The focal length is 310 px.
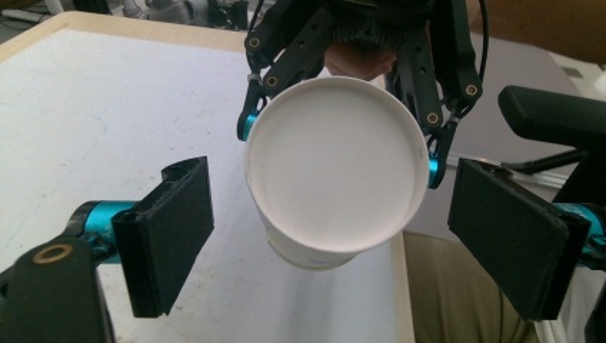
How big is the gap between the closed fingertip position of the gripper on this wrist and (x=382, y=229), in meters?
0.030

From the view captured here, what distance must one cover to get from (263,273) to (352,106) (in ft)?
0.583

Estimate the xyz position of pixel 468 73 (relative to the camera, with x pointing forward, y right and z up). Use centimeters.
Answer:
(14.6, 7.8, 4.6)

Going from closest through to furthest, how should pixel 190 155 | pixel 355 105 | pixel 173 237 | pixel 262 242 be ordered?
1. pixel 173 237
2. pixel 355 105
3. pixel 262 242
4. pixel 190 155

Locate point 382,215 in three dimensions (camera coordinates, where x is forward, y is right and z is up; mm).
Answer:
(90, 23, -13)

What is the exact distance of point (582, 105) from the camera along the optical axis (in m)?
0.334

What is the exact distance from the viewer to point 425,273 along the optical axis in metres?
0.341

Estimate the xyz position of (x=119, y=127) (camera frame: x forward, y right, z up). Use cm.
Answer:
(33.9, -20.2, 4.8)

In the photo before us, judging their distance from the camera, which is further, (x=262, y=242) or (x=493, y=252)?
(x=262, y=242)

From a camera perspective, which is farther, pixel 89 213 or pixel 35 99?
pixel 35 99

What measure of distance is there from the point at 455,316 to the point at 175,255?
0.335 meters

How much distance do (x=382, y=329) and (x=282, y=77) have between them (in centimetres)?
18.4

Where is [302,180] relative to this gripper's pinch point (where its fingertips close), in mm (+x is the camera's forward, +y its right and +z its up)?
(-21, -10, 5)

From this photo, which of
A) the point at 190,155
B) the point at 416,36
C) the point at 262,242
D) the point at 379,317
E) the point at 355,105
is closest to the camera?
the point at 355,105

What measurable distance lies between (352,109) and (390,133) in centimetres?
1.4

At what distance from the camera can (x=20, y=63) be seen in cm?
40.8

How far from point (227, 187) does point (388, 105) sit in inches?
8.74

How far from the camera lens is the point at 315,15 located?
0.152m

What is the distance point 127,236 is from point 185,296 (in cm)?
18.0

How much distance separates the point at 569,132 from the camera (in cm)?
30.7

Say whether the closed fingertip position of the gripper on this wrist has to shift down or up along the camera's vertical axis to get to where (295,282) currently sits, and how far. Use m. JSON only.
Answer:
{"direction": "down", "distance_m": 0.077}

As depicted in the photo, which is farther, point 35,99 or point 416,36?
point 35,99

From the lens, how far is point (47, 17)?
182.9cm

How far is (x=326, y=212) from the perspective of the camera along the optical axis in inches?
3.52

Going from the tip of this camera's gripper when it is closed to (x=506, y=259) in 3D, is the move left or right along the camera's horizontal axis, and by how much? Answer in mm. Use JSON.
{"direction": "right", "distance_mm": 40}

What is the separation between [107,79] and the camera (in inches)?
15.79

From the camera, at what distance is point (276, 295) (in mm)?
229
